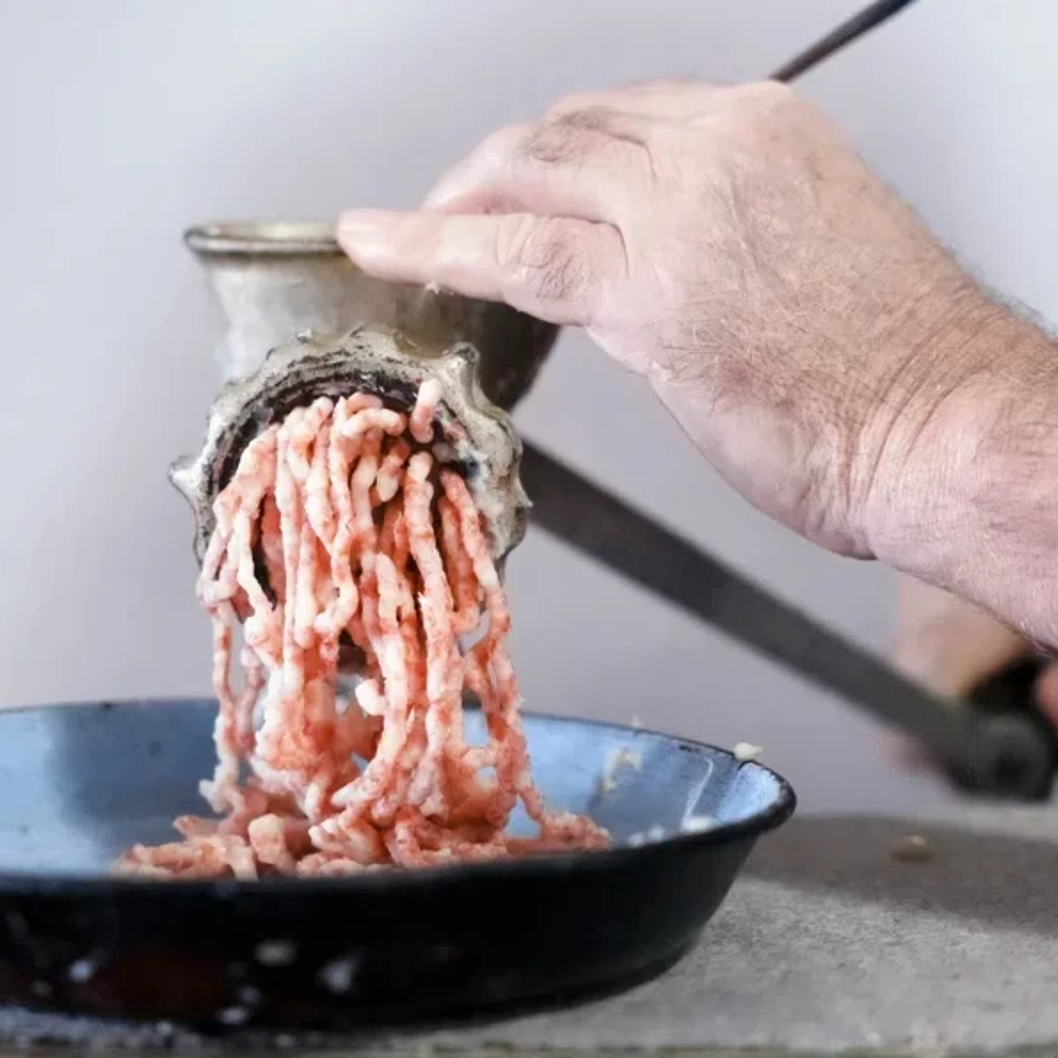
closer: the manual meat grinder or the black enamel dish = the black enamel dish
